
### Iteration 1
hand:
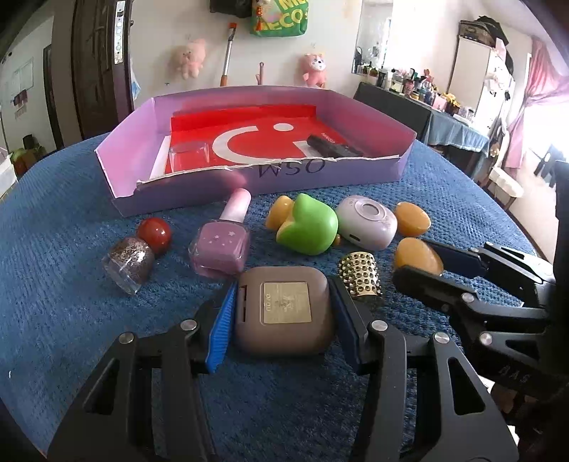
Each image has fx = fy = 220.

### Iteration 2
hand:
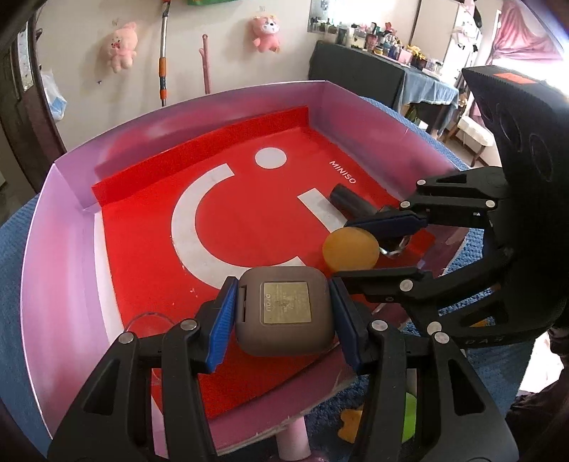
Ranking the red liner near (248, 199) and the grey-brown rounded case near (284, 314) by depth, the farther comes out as the red liner.
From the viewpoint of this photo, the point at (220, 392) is 9.6 centimeters away.
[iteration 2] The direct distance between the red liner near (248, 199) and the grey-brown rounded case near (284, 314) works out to 11.4 centimeters.
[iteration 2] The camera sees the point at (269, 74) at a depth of 110.9 centimeters.
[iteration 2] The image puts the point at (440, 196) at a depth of 11.8 centimeters.
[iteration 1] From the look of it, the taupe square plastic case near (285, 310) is 9.9 centimeters from the camera.
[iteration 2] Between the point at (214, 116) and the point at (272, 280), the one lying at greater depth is the point at (214, 116).
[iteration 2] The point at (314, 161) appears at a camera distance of 22.1 centimeters.
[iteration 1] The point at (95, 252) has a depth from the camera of 13.0 centimeters.
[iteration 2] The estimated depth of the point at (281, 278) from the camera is 11.0 centimeters.
